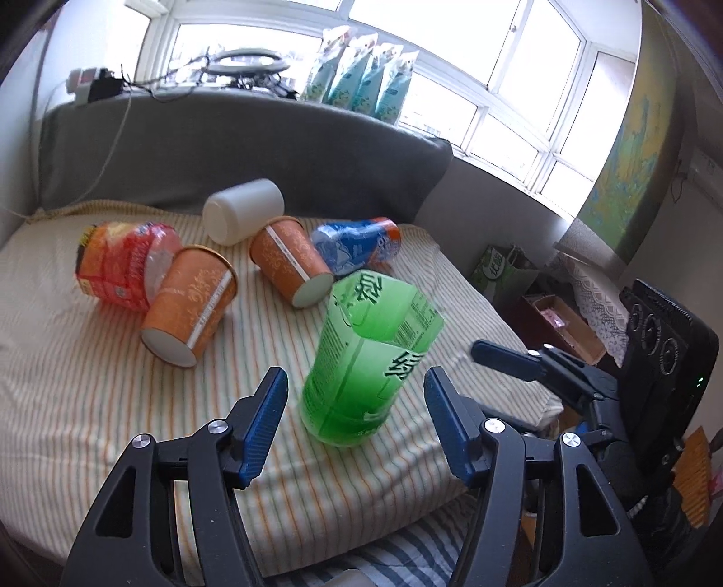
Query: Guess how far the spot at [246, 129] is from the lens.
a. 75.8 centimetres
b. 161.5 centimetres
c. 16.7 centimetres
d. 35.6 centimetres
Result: d
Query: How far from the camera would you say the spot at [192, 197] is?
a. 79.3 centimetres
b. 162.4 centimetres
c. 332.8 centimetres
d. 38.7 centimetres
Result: d
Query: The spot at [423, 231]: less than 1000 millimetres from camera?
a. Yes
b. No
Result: a
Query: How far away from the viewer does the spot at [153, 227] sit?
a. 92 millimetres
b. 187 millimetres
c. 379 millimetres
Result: b
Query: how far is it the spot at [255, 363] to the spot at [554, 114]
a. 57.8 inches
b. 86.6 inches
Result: b
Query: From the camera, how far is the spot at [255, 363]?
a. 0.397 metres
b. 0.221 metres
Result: b
